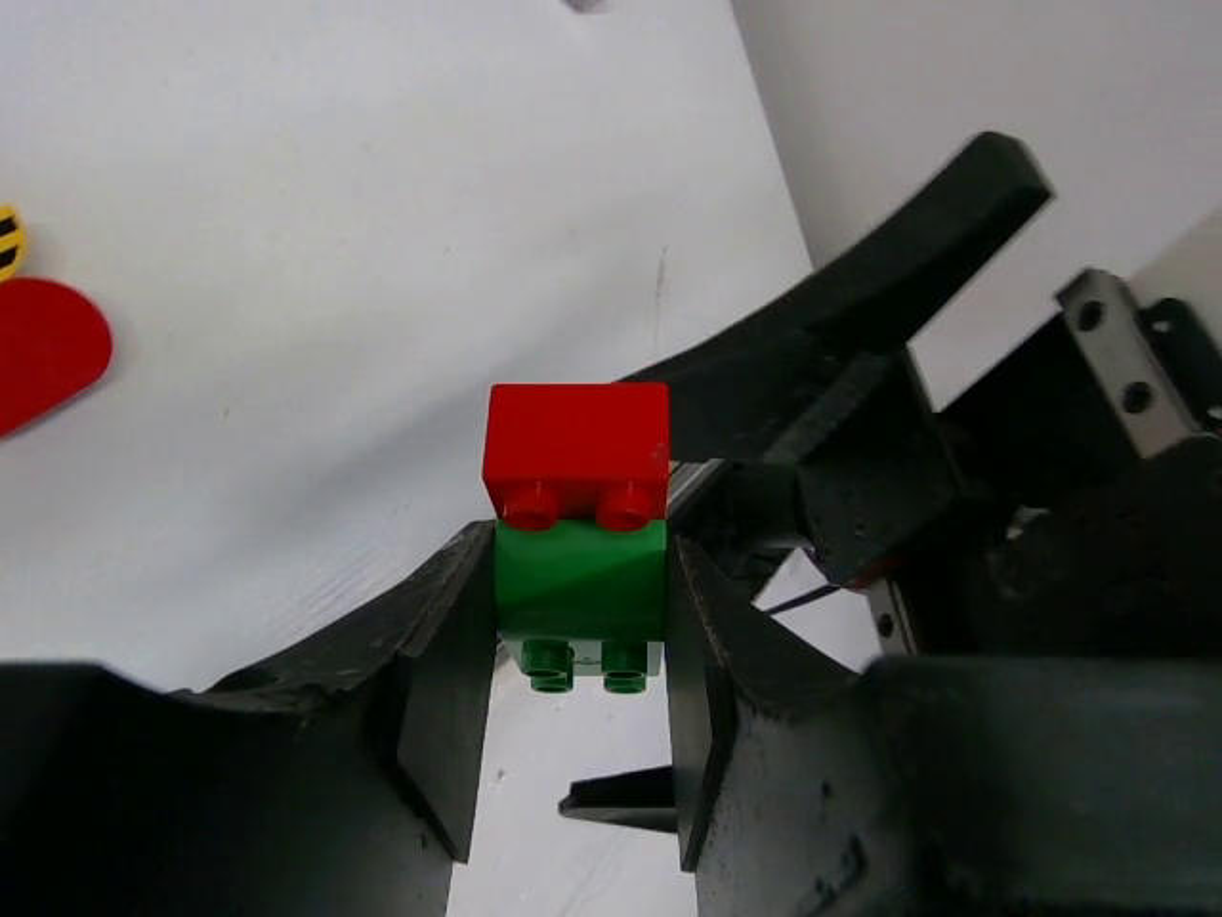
Is the red rectangular plastic brick located at (569, 449) wider than 18mm in width? Reply YES or NO. Answer: YES
The square green plastic brick located at (579, 583) needs to end up where the red rectangular plastic brick located at (569, 449) is; how far left/right, up/down and forward/back should it go by the camera's axes? I need it in mm. Positive means left and down and forward. Answer: (+1, -24, -9)
